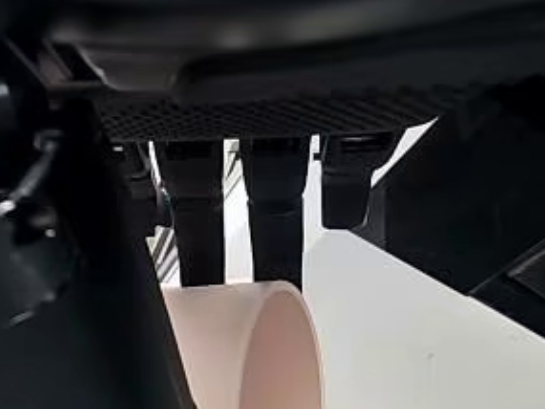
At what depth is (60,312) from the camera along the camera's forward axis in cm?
6.1

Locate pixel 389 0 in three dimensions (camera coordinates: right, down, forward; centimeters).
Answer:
(1.0, -1.9, 5.9)

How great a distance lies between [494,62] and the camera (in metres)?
0.069

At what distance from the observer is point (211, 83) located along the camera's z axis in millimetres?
69

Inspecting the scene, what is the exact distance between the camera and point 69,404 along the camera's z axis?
0.064m

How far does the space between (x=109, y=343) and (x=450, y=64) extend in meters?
0.050

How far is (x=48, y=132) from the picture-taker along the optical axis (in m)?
0.061

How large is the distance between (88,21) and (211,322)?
0.314ft

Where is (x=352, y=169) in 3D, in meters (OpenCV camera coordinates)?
(0.017, -0.007, 0.135)

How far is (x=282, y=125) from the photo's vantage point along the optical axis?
0.092m

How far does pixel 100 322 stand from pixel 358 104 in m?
0.048

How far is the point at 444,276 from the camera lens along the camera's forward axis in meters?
0.394

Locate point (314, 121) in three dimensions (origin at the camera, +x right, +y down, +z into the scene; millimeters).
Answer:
(6, -12, 93)

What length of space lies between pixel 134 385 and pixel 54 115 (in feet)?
0.112

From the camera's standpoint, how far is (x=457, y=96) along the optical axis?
8.0cm

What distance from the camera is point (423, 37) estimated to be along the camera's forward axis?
0.208 ft

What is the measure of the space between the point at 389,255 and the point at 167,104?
0.319 meters
